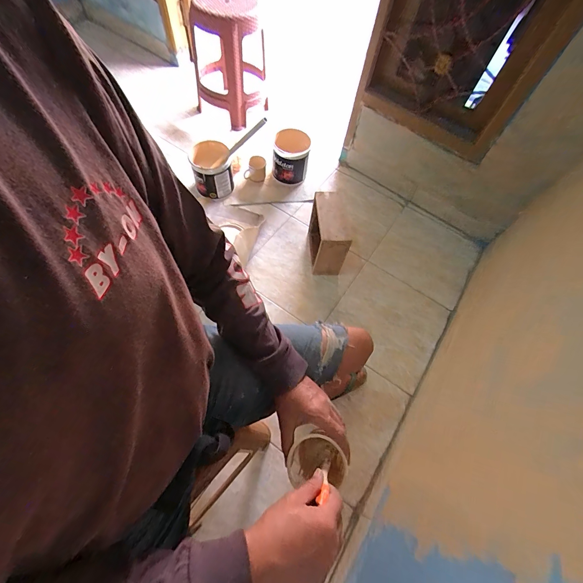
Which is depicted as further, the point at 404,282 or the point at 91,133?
the point at 404,282

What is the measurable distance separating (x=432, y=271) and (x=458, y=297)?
0.146 metres

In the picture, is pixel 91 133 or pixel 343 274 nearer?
pixel 91 133

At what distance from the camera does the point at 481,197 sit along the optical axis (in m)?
1.274

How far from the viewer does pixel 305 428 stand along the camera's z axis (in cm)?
46.3

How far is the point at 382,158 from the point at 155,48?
1.530 meters

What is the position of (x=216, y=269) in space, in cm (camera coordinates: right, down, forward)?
(-10.3, -3.0, 41.5)

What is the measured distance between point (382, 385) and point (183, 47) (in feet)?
6.805

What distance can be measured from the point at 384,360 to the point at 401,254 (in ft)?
1.594

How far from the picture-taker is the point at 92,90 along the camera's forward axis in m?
0.220

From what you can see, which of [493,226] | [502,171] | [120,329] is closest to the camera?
[120,329]

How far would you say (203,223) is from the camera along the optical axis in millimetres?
374

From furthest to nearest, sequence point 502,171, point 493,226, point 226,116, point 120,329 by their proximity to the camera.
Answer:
point 226,116 > point 493,226 > point 502,171 > point 120,329

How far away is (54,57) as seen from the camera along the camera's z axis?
19.7 centimetres

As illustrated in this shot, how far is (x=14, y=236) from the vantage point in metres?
0.158

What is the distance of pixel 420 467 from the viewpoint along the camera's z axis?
2.819 feet

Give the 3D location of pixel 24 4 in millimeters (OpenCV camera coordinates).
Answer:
(-157, -169, 180)

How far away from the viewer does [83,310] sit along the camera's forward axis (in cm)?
18.9

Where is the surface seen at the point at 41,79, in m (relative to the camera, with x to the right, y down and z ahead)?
(-0.156, -0.132, 0.190)

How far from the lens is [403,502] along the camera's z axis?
0.853 metres

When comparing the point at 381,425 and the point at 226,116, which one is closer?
the point at 381,425

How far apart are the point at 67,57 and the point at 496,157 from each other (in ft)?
4.393

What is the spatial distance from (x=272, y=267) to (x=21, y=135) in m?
1.095
